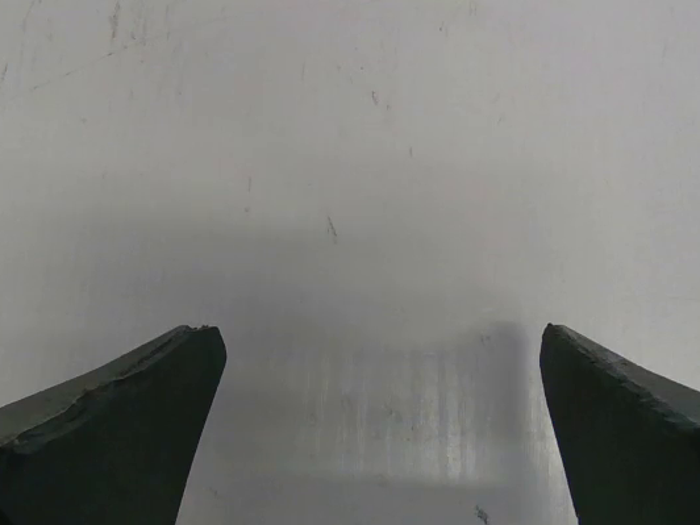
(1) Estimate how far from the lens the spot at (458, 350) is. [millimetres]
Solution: 171 mm.
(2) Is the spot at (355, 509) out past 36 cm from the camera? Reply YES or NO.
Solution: NO.
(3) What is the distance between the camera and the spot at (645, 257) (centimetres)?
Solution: 18 cm.
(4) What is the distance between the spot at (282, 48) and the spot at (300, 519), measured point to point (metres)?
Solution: 0.16 m.
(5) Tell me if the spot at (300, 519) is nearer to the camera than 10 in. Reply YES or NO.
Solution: YES.
